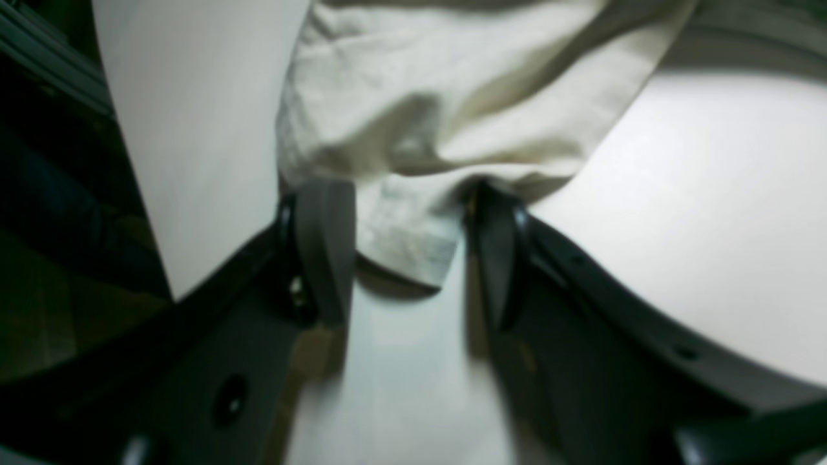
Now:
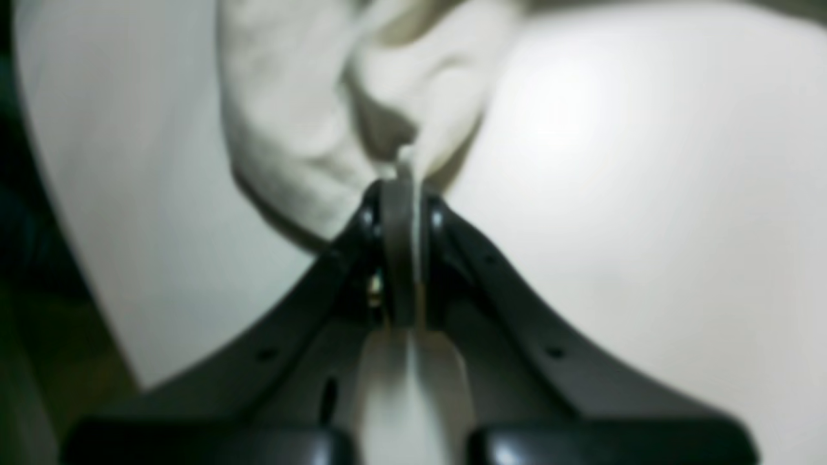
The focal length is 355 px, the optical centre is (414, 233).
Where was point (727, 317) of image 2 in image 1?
out of view
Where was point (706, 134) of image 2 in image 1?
out of view
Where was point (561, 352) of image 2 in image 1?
on the gripper
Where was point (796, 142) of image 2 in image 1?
out of view
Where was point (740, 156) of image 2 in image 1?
out of view
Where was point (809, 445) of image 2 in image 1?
out of view
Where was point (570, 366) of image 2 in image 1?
on the gripper
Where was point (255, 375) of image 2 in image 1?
on the gripper
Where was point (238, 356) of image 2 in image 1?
on the gripper
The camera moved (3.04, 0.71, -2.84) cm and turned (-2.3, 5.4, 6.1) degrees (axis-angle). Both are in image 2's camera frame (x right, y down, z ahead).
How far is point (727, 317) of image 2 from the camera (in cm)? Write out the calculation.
Match in image 1: out of view, so can't triangulate
Depth by eye ~ 10.2 cm
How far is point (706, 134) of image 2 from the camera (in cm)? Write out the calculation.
Match in image 1: out of view, so can't triangulate
Depth by eye ~ 11.5 cm
